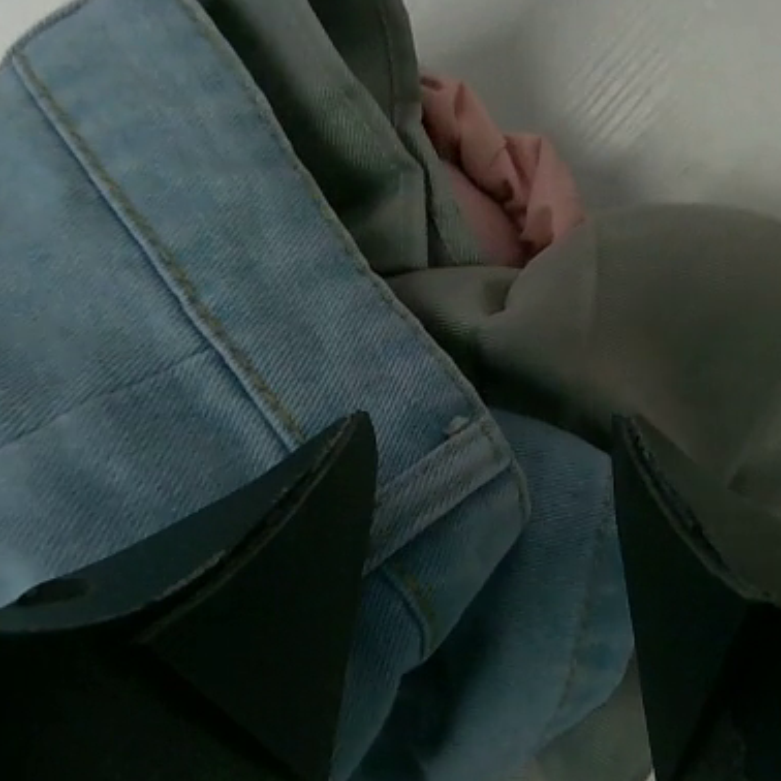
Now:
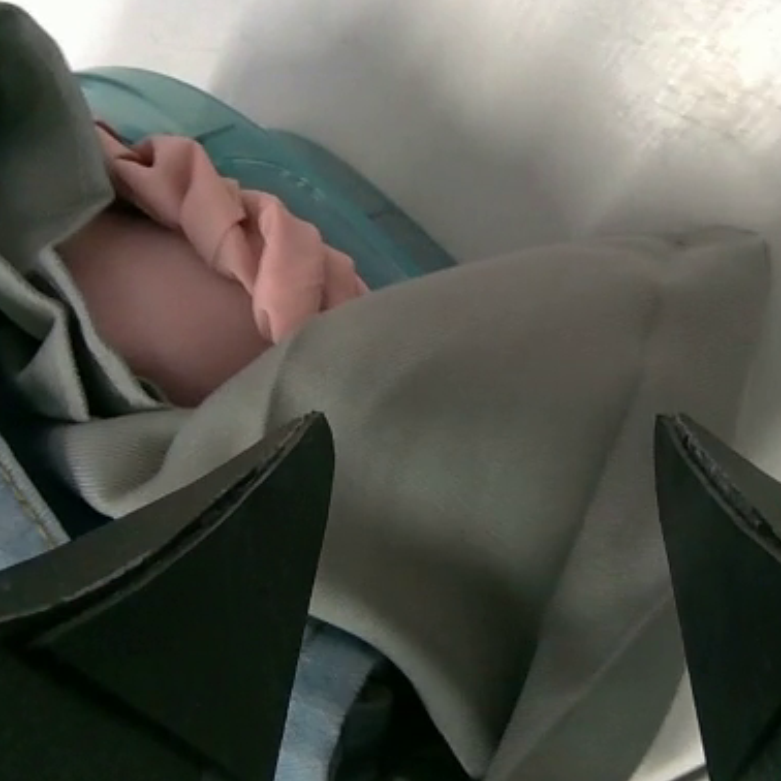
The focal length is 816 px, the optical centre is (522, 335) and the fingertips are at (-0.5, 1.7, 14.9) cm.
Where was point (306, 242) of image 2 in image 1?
[559, 166]
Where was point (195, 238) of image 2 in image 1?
[473, 150]
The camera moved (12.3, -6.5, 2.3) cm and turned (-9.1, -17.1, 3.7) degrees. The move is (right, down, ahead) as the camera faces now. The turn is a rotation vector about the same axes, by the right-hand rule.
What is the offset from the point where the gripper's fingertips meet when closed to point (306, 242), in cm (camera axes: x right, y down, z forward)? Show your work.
In image 1: (559, 166)
Lens distortion: small
Corrected for the turn = (559, 166) rotated by (9.1, 17.1, -3.7) degrees = (806, -2)
Parallax in x = 806 - 306 = 500 px
Pixels from centre = 806 - 522 = 284 px
Depth = (focal length · move right - pixels from centre · move ahead) / parallax = (816 · 12.3 - 284 · 2.3) / 500 = (10036.8 - 653.2) / 500 = 9383.6 / 500 = 18.8 cm
Right of the camera = (x - centre x) · depth / focal length = (306 - 522) · 18.8 / 816 = -5.0 cm
Down from the camera = (y - centre y) · depth / focal length = (242 - 335) · 18.8 / 816 = -2.1 cm
From the fingertips = (right, down, depth) - fingertips = (-5.0, -2.1, 18.8) - (-0.5, 1.7, 14.9) = (-4.5, -3.8, 3.9) cm
Would the fingertips close on that exact spot? no
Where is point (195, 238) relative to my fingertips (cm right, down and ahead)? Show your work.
In image 1: (473, 150)
Lens distortion: small
Corrected for the turn = (473, 150) rotated by (9.1, 17.1, -3.7) degrees = (707, -5)
Parallax in x = 707 - 195 = 512 px
Pixels from centre = 707 - 522 = 185 px
Depth = (focal length · move right - pixels from centre · move ahead) / parallax = (816 · 12.3 - 185 · 2.3) / 512 = (10036.8 - 425.5) / 512 = 9611.3 / 512 = 18.8 cm
Right of the camera = (x - centre x) · depth / focal length = (195 - 522) · 18.8 / 816 = -7.5 cm
Down from the camera = (y - centre y) · depth / focal length = (238 - 335) · 18.8 / 816 = -2.2 cm
From the fingertips = (right, down, depth) - fingertips = (-7.5, -2.2, 18.8) - (-0.5, 1.7, 14.9) = (-7.0, -3.9, 3.9) cm
Would the fingertips close on that exact spot? no
